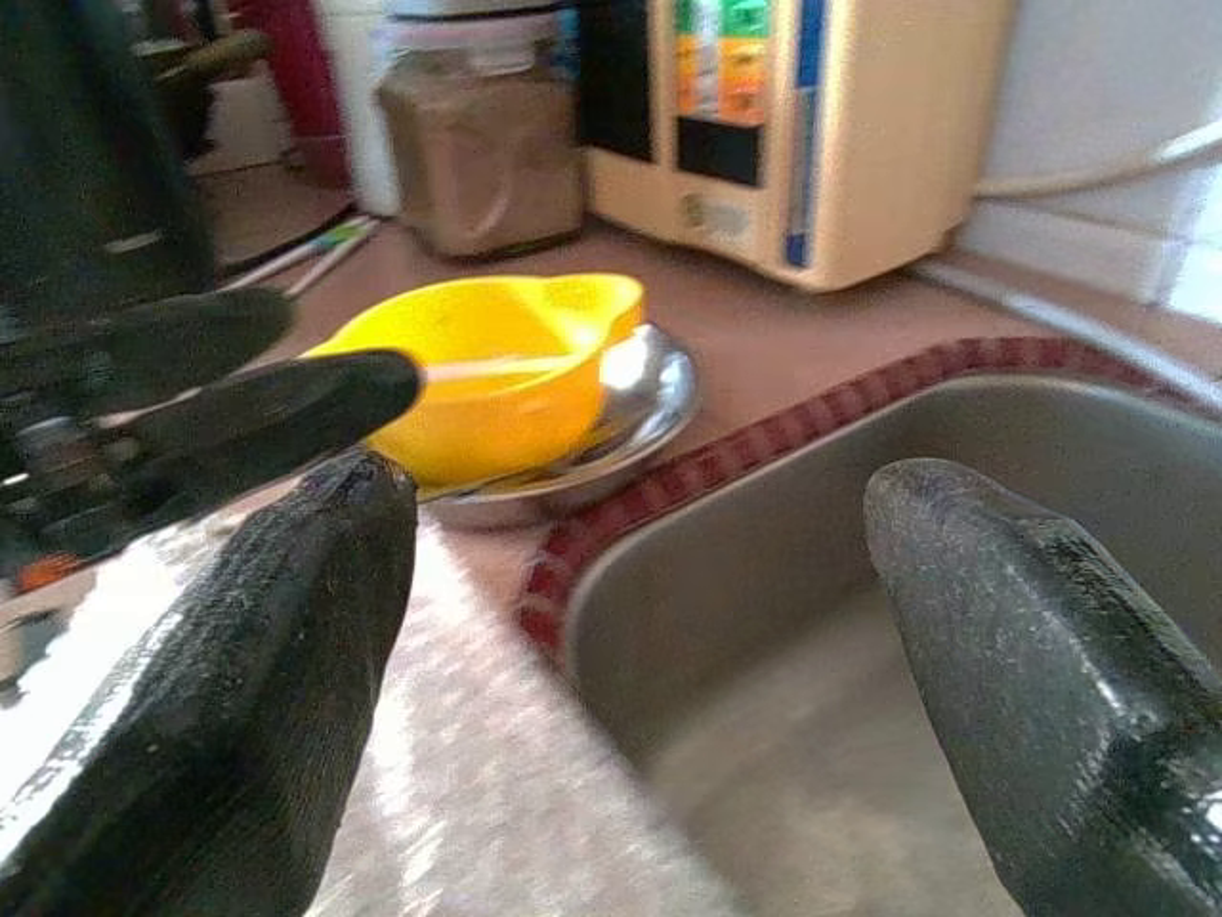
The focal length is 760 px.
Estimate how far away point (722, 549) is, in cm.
33.0
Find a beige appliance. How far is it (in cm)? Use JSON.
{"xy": [795, 138], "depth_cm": 36.8}
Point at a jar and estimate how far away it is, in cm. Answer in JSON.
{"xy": [478, 106], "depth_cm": 45.8}
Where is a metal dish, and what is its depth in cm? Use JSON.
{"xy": [646, 373], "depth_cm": 31.5}
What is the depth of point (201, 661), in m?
0.058
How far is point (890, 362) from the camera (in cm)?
37.5
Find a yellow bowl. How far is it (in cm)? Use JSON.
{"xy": [493, 425], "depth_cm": 26.0}
